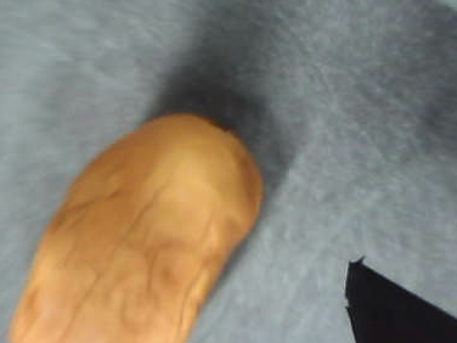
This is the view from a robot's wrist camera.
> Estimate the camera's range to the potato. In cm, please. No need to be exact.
about 14 centimetres
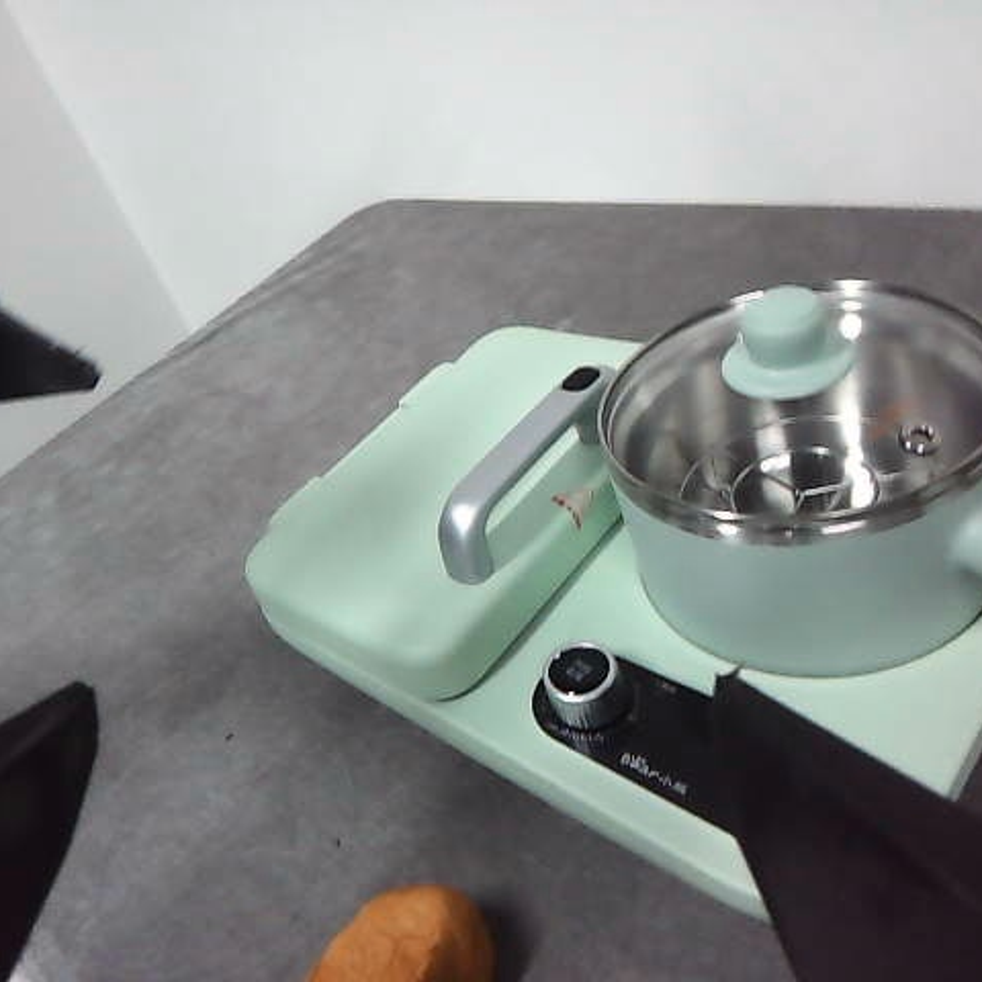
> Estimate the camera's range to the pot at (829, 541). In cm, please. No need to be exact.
about 33 centimetres
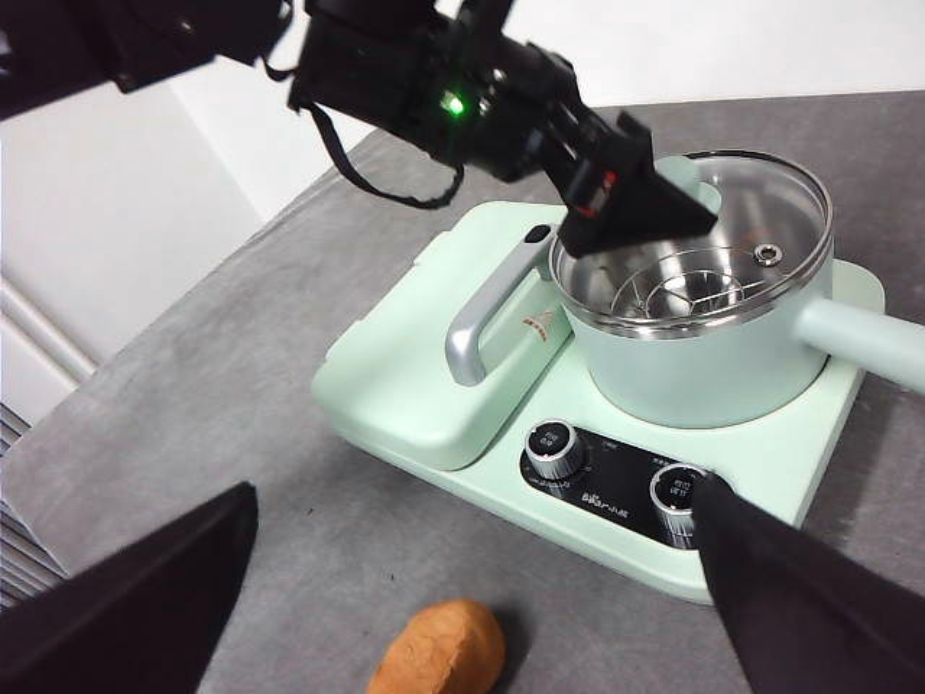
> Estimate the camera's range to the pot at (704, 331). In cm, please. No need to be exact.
about 34 centimetres
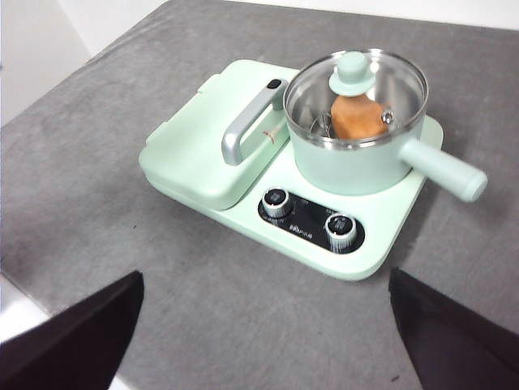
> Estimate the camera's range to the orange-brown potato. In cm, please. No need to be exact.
about 40 centimetres
